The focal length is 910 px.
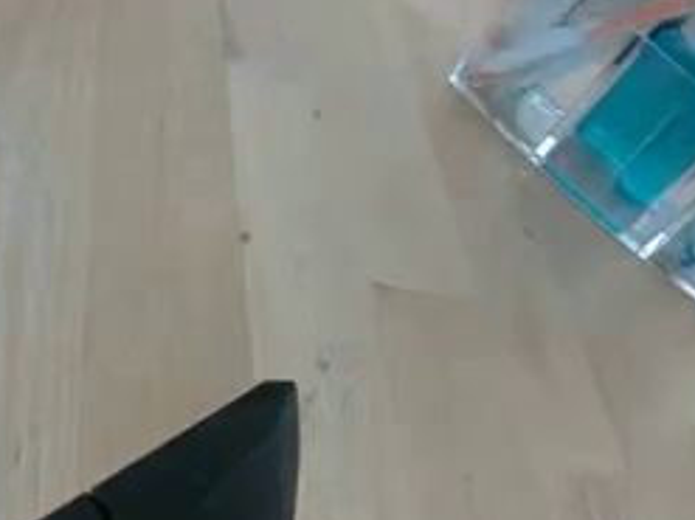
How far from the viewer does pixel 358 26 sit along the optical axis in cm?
42.3

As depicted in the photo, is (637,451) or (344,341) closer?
(344,341)

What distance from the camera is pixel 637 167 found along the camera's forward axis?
40.7 centimetres

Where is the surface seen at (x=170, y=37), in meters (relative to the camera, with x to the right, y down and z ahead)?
(-0.065, -0.083, 0.343)

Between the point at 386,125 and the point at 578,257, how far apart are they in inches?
3.92

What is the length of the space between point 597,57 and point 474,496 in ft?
0.71

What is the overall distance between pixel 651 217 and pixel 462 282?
0.13 m

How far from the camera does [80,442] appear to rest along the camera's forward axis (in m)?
0.22

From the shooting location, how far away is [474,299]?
33.0 centimetres

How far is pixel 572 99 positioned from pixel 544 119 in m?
0.02

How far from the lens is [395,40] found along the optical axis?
0.43 metres

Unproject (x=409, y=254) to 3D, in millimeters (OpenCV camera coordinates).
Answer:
(23, -2, 329)

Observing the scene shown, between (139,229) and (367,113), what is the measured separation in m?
0.13

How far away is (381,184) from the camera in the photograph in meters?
0.35

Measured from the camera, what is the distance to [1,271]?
0.24 meters

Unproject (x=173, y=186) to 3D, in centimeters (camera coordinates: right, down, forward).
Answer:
(-5.4, -2.3, 29.2)

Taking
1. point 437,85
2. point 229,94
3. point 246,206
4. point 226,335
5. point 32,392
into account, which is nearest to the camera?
point 32,392

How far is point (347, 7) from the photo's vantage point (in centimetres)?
43.1

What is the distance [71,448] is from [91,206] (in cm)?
8.0

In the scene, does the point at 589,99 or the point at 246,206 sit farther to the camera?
the point at 589,99

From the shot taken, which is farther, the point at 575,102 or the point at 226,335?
the point at 575,102

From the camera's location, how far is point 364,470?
25.5cm

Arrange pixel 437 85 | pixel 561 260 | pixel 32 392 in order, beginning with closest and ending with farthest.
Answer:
pixel 32 392
pixel 561 260
pixel 437 85
